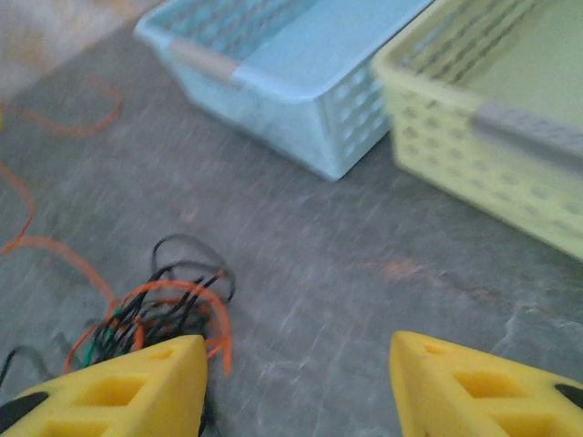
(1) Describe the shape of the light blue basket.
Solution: It looks rectangular with rounded corners and an open top.
(2) What is the depth gap between the gripper fingertips and the spot at (165,314), along the approach direction only (mm)? Roughly is fine.
Solution: 98
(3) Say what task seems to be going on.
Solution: Possibly sorting cables into baskets
(4) How big is the sideways gap from the hand to the spot at (165,314), and which way (mm)? Roughly is fine.
Solution: left 79
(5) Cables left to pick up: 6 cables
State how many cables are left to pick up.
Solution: There are 6 cables left to pick up.
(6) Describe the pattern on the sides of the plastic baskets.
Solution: The sides have rows of small holes in a lattice-like pattern.
